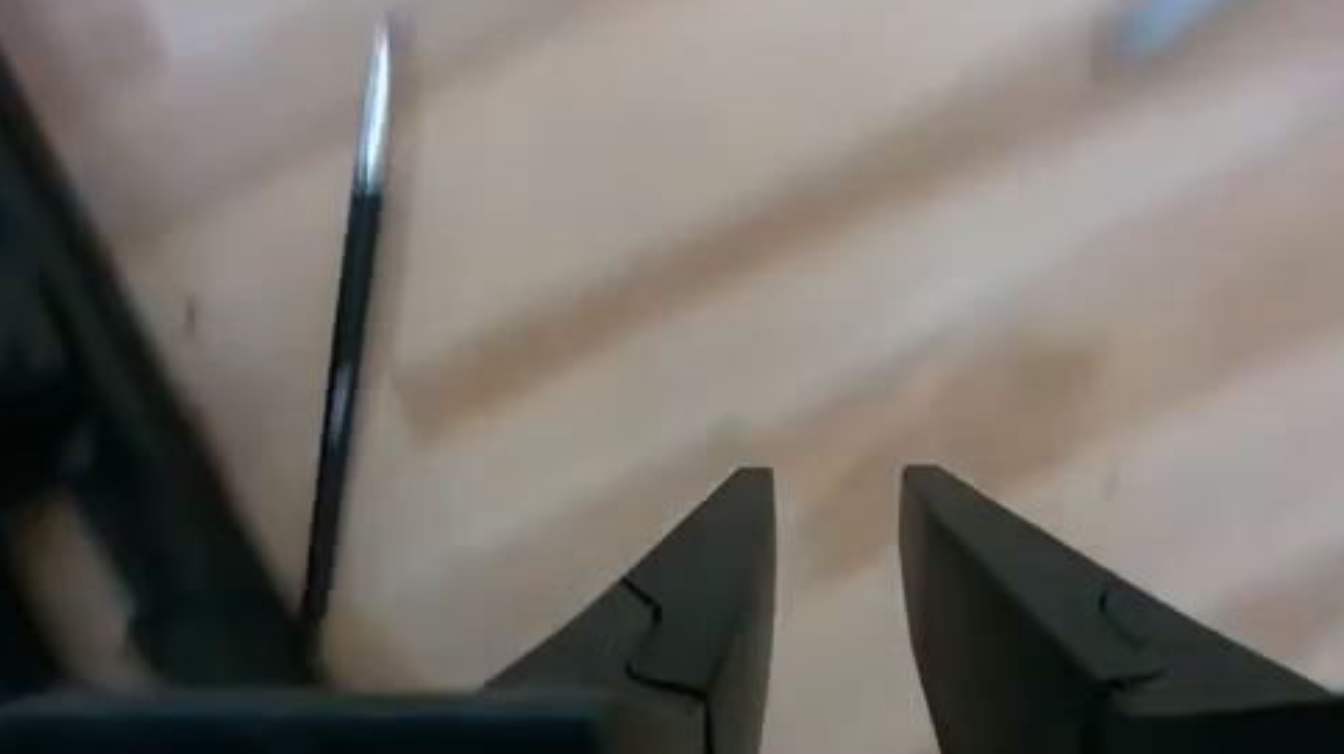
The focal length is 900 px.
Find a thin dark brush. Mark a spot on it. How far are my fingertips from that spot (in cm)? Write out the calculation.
Where the fingertips would meet: at (842, 501), depth ≈ 11.0 cm
Thin dark brush: at (354, 310), depth ≈ 20.1 cm
Ahead = object depth - fingertip depth = 20.1 - 11.0 = 9.1 cm
Right of the fingertips ≈ -10.1 cm
Down from the fingertips ≈ -2.6 cm
Straight-line distance = √(ahead² + right² + down²) = √(9.1² + (-10.1)² + (-2.6)²) = 13.8 cm
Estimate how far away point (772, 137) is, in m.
0.197
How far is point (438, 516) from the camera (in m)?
0.207
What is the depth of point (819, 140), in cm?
19.7
